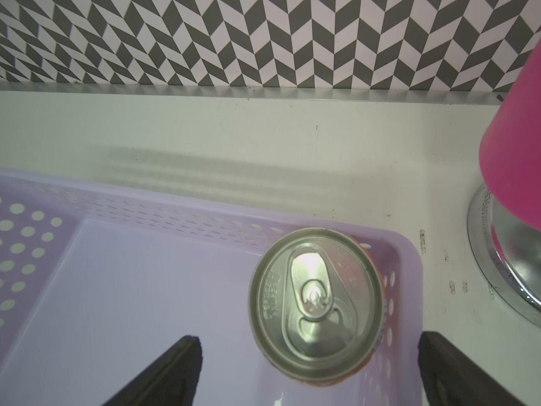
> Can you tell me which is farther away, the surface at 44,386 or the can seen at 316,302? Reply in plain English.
I'd go with the surface at 44,386.
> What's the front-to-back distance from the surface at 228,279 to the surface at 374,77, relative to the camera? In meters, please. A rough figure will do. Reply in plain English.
About 0.05 metres further away.
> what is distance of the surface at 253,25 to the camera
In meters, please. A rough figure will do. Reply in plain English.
Approximately 0.26 metres.
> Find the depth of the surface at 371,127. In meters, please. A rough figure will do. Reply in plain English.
Its depth is about 0.27 metres.
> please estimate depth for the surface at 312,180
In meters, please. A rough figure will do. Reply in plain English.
It's 0.25 metres away.
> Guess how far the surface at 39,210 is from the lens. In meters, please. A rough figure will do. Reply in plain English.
It's 0.24 metres away.
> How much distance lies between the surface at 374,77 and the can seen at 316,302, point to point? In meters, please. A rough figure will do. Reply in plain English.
I'd say 0.27 metres.
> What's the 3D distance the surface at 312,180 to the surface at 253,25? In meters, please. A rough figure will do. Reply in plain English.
Straight line: 0.17 metres.
